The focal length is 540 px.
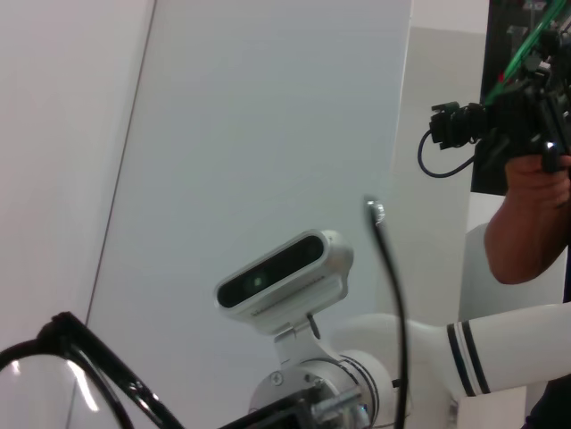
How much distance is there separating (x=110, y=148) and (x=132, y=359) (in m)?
0.28

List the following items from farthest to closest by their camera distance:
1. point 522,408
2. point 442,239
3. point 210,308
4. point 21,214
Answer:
point 442,239 > point 522,408 > point 210,308 > point 21,214

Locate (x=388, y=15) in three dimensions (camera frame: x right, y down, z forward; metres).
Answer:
(0.161, -0.299, 0.811)

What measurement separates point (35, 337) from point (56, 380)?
0.09 metres

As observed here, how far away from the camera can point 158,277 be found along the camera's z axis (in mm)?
743

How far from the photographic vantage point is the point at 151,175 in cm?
76.7

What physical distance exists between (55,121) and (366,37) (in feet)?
1.49

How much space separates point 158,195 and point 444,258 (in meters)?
1.39

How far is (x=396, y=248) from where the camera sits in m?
1.92

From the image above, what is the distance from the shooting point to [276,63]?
2.610 feet

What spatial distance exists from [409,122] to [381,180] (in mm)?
1297

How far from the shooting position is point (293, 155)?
0.77 meters

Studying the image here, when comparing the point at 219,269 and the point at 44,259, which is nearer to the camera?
the point at 44,259

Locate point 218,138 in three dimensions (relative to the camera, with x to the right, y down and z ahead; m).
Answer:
(-0.088, -0.112, 0.775)

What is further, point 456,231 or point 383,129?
point 456,231

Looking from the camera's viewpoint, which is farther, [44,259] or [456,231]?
[456,231]

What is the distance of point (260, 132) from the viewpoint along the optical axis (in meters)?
0.78

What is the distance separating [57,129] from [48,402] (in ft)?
1.08

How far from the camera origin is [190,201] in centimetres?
76.0

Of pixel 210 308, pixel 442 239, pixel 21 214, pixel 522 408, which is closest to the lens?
pixel 21 214

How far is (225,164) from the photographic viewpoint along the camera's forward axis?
768 millimetres

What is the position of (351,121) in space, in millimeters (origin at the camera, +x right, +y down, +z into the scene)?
(102, -137, 781)

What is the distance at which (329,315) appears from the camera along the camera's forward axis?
28.86 inches
